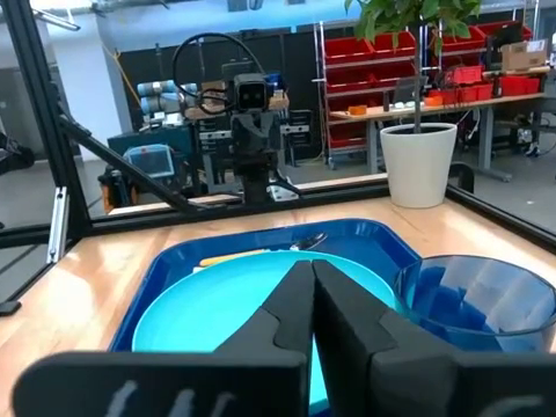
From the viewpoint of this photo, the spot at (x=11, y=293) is 55 cm away.
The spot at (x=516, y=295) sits 23 cm from the camera.
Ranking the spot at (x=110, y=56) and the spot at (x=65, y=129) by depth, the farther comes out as the spot at (x=110, y=56).
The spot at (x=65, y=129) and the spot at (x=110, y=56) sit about 498 cm from each other.
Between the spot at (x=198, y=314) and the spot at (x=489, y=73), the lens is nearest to the spot at (x=198, y=314).
